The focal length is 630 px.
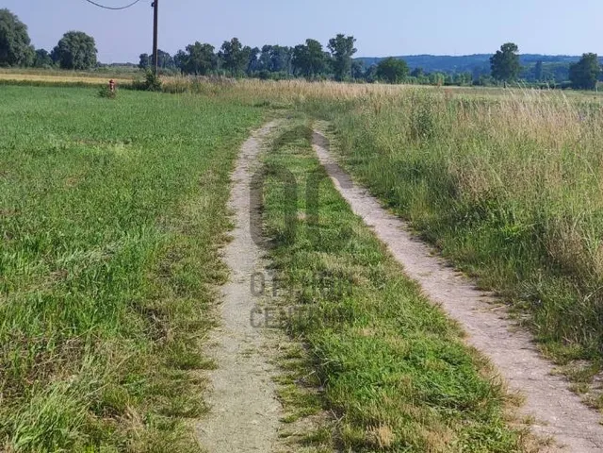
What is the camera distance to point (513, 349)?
417cm

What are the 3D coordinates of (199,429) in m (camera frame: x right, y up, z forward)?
(-0.50, -1.00, 3.12)

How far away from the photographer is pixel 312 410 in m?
3.31

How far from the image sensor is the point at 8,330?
3.46 m

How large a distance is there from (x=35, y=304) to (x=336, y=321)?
1.98m

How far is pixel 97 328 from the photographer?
387cm

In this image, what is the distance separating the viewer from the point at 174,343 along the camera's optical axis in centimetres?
402

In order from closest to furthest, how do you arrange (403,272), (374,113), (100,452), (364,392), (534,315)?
1. (100,452)
2. (364,392)
3. (534,315)
4. (403,272)
5. (374,113)

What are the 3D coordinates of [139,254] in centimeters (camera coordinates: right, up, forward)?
(-138, -24, 540)

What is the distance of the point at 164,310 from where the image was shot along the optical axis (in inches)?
178

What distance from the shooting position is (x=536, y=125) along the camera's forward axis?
380 inches

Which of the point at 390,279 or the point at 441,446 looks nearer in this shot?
the point at 441,446

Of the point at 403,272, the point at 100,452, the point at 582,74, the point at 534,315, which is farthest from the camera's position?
the point at 582,74

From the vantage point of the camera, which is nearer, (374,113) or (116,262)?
(116,262)

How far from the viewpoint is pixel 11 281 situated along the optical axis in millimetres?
4438

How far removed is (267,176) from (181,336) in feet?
22.7

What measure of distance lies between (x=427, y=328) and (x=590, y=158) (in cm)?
511

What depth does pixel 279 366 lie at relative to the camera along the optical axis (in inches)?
151

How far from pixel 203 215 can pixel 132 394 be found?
431cm

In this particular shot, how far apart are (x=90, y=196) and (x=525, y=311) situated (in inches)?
207

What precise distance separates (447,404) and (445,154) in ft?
22.8

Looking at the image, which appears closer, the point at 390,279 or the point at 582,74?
the point at 390,279

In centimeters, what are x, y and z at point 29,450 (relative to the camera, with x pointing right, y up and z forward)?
(-117, -96, 272)
